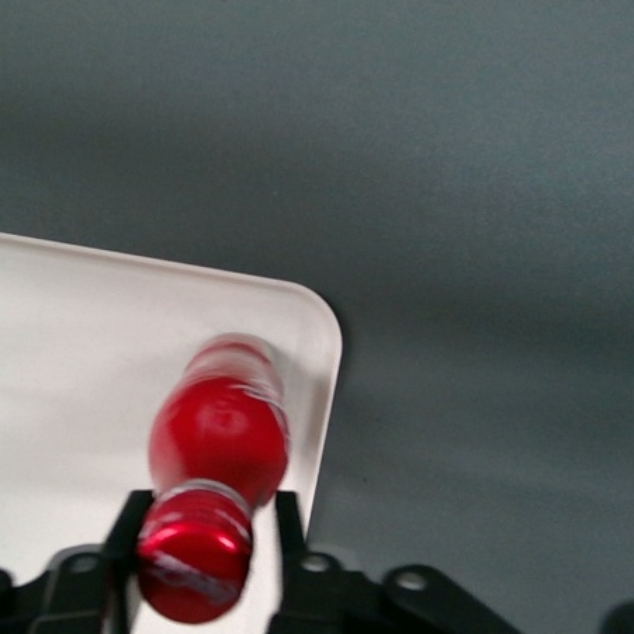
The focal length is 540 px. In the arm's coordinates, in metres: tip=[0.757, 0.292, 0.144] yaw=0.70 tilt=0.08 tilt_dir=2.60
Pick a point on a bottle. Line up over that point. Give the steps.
Bottle: at (220, 435)
Spot straight below the gripper: (204, 521)
Gap right in the image ≈ 0.003 m
Gap up in the image ≈ 0.019 m
Image right, in the arm's axes = (cos(yaw), sin(yaw)) = (cos(0.70), sin(0.70)) = (0.765, 0.644)
Image up, in the arm's axes = (-sin(yaw), cos(yaw)) = (-0.644, 0.765)
Move = gap right * image right + gap up * image up = 0.003 * (0.765, 0.644) + 0.019 * (-0.644, 0.765) = (-0.010, 0.016) m
Goal = tip + move = (0.757, 0.292) + (-0.010, 0.016) = (0.747, 0.308) m
Distance to move = sqrt((-0.010)^2 + 0.016^2) = 0.019 m
Lined up before moving (within 0.02 m)? 0.019 < 0.02, so yes
